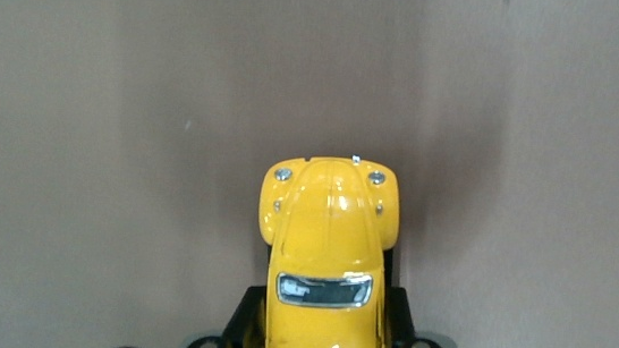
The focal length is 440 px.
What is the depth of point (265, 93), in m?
0.161
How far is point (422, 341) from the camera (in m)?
0.117
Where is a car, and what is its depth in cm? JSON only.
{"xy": [325, 287], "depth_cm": 13.1}
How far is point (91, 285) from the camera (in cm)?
17.9
